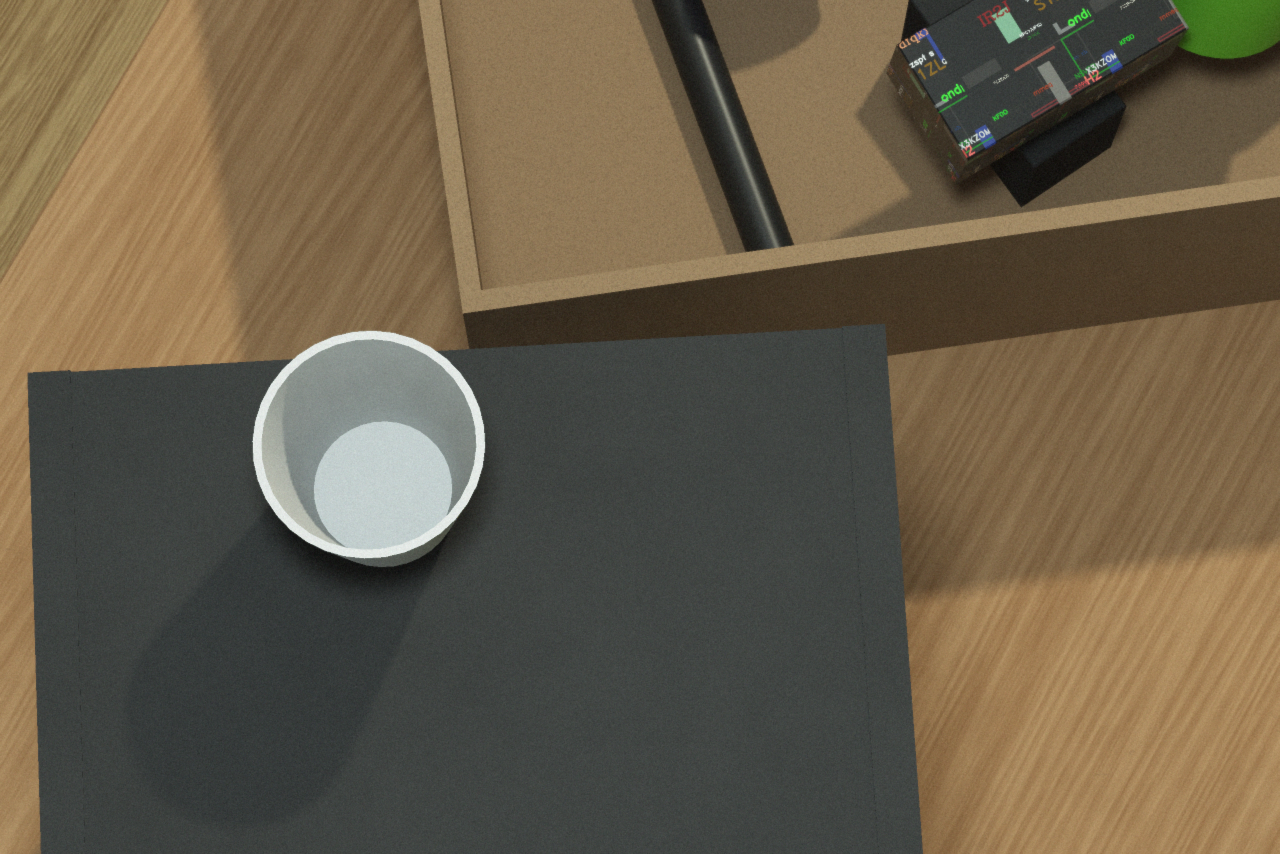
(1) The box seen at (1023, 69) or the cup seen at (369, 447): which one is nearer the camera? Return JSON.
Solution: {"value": "cup"}
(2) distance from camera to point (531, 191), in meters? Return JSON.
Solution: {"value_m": 2.23}
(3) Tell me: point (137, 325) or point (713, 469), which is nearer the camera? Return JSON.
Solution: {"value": "point (713, 469)"}
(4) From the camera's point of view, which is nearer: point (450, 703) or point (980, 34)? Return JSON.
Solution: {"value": "point (450, 703)"}
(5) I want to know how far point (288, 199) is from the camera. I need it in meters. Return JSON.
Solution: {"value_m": 2.23}
